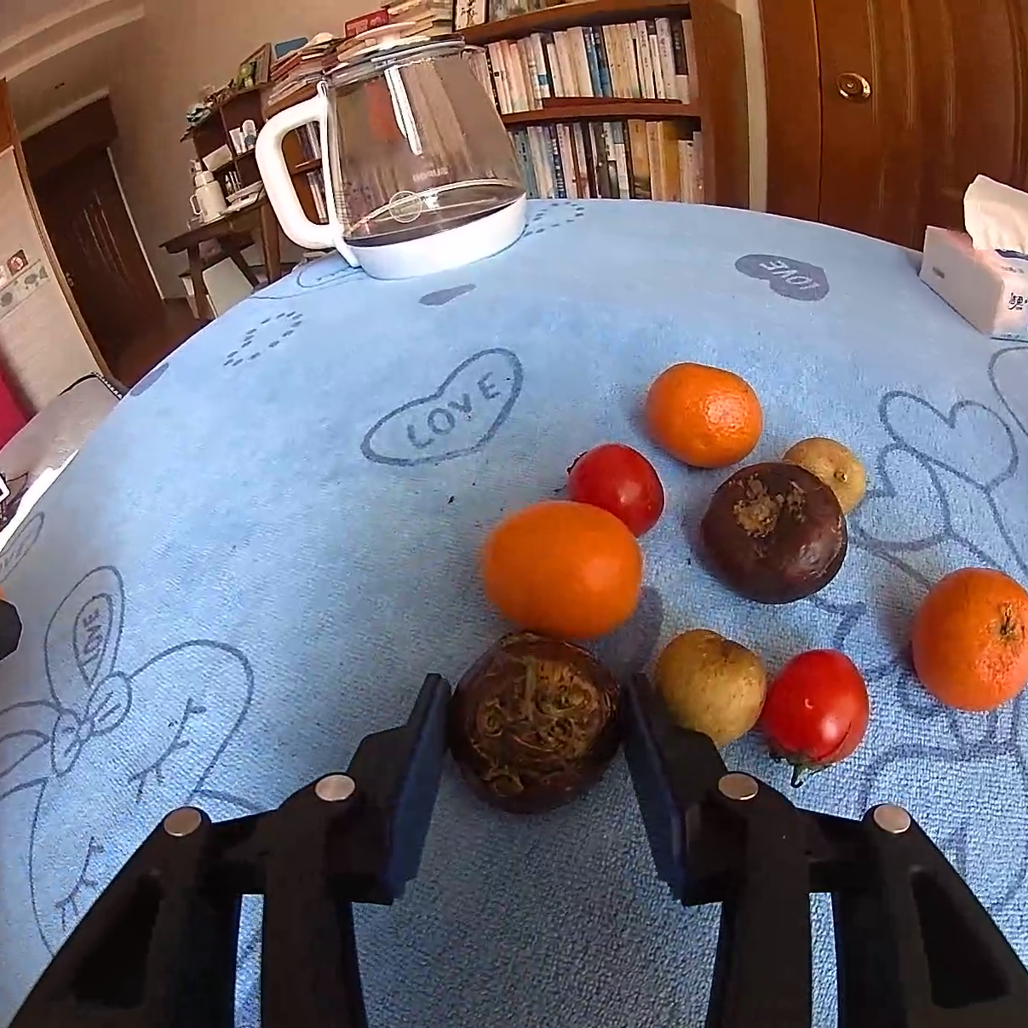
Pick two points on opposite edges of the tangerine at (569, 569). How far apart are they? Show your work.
Actual size ≈ 4.1 cm
Edge pixels: (480, 569), (641, 569)
Apparent size = 641 - 480 = 161 px
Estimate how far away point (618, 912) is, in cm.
9.5
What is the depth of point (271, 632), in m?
0.156
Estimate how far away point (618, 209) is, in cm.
37.0
